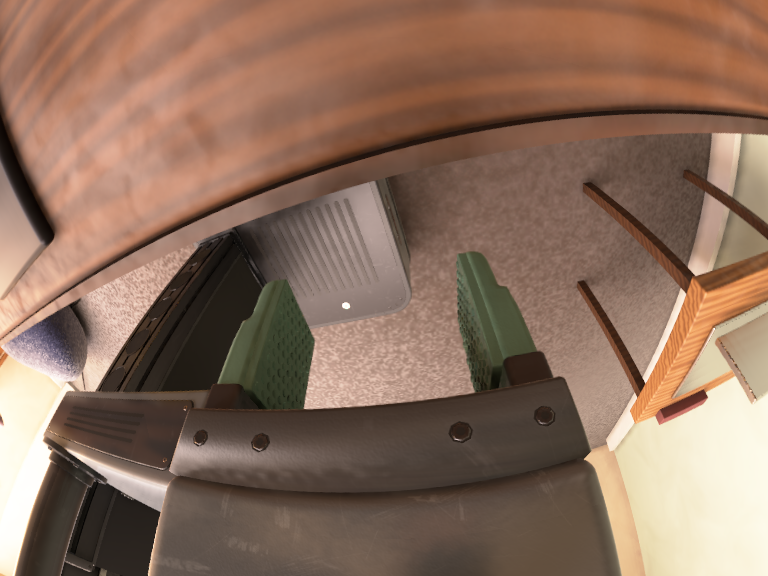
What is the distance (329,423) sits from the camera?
0.209ft

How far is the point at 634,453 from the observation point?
1.627 meters

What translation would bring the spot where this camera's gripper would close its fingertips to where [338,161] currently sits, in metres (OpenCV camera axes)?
(-0.017, -0.060, -0.003)

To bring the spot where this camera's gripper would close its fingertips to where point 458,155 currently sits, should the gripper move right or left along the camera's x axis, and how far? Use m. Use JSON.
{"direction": "right", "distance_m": 0.032}

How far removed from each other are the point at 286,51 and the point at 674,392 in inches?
38.47

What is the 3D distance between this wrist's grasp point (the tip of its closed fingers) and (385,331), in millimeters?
1128

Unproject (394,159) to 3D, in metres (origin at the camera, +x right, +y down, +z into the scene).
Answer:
(0.004, -0.050, 0.118)

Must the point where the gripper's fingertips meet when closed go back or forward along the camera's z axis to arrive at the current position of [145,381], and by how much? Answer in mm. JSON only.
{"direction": "forward", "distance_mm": 250}

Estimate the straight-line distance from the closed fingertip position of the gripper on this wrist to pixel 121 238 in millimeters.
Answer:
156

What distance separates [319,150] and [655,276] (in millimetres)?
1502

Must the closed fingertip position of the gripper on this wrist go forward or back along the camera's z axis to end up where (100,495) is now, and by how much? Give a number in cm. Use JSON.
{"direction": "forward", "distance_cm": 10.3}

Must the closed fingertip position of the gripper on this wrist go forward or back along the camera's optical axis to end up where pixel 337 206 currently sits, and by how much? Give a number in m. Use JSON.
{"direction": "forward", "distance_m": 0.527}

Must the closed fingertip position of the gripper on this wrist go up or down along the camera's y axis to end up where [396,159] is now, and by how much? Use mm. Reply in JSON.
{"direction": "up", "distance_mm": 56}

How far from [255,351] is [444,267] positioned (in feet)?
3.252

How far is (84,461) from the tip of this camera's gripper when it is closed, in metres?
0.329

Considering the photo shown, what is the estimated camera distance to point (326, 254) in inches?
28.92

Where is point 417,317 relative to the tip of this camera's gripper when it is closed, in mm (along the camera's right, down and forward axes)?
(129, 105, 1064)

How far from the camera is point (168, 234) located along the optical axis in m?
0.141

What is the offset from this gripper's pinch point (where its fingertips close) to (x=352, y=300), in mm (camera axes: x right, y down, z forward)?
(-79, 26, 690)

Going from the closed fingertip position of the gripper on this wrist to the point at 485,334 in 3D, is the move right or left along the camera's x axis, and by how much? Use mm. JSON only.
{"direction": "right", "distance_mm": 31}
